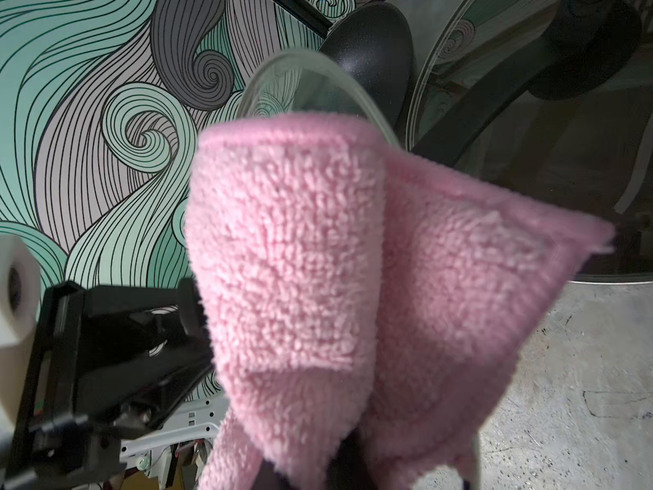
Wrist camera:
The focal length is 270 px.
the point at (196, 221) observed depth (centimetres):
6.4
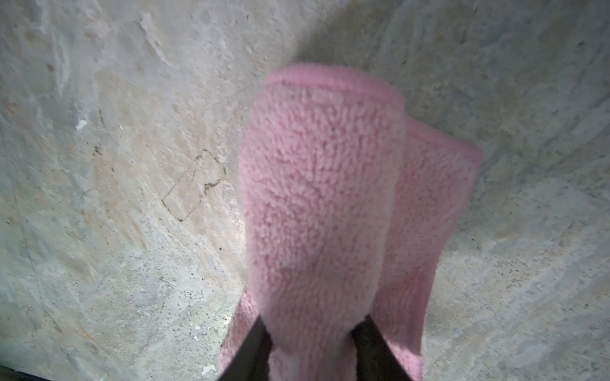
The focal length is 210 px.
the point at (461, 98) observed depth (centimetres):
9.0
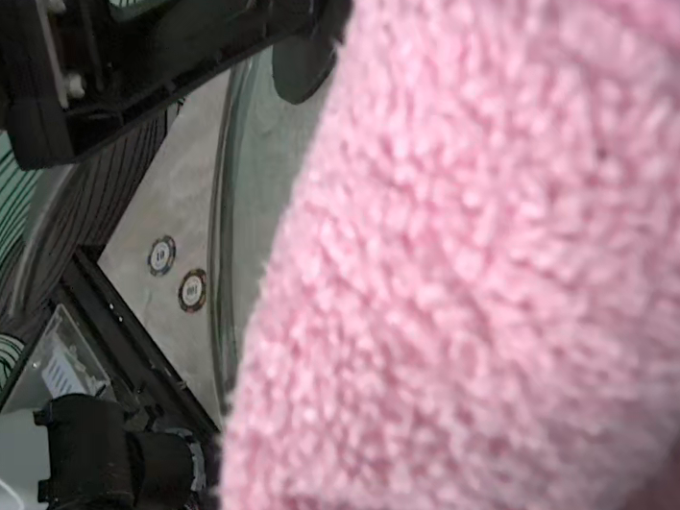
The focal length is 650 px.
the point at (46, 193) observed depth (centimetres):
69.6
